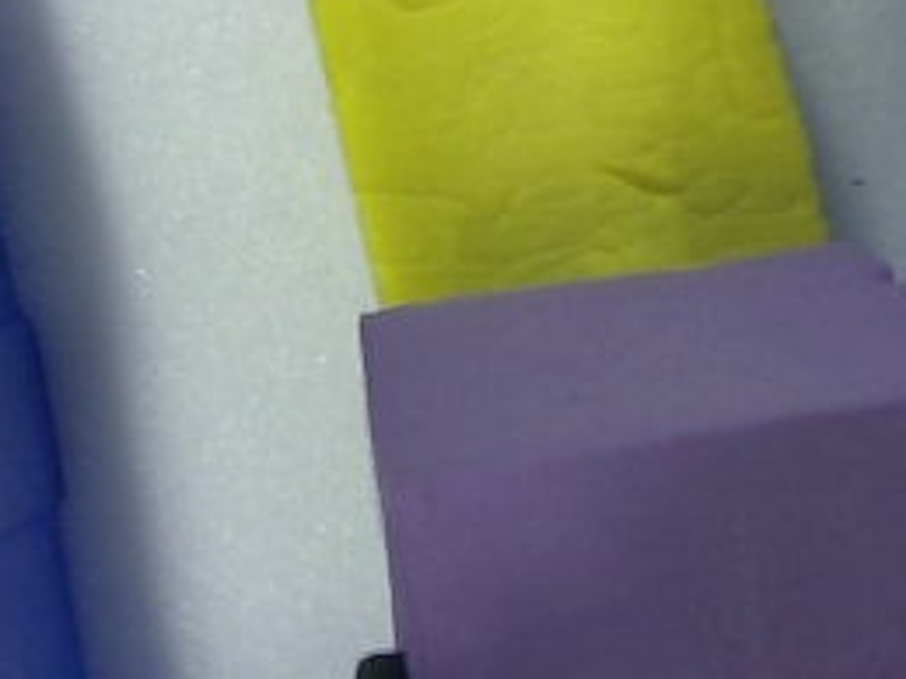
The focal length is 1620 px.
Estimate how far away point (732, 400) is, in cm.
13.8
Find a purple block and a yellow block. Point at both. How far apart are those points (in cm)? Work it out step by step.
Purple block: at (722, 610), depth ~ 13.5 cm
Yellow block: at (568, 106), depth ~ 21.5 cm
Difference in the image plane ~ 4.7 cm
Depth difference = 21.5 - 13.5 = 8.0 cm
Straight-line distance = sqrt(difference in the image plane**2 + depth difference**2) = sqrt(4.7**2 + 8.0**2) = 9.3 cm
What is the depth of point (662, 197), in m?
0.216
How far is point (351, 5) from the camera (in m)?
0.216
